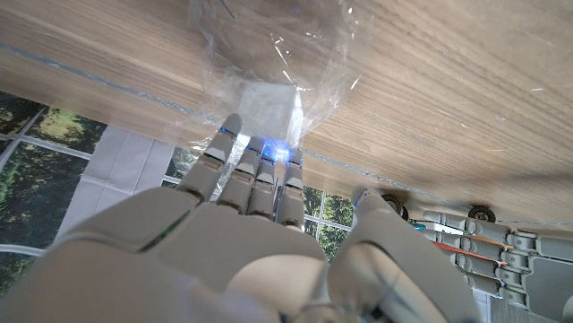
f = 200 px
Work out whether the spot at pixel x=411, y=133 or the spot at pixel x=77, y=101 is the more distant one. Answer: the spot at pixel x=77, y=101
Work out whether the spot at pixel x=72, y=173 or the spot at pixel x=445, y=89 is the more distant one. Answer: the spot at pixel x=72, y=173
Work out whether the spot at pixel x=155, y=165 or the spot at pixel x=436, y=169 is the more distant one. Answer: the spot at pixel x=155, y=165
The spot at pixel x=376, y=27 to the spot at pixel x=155, y=165, how far? I need it in cm. Answer: ~56.3 cm
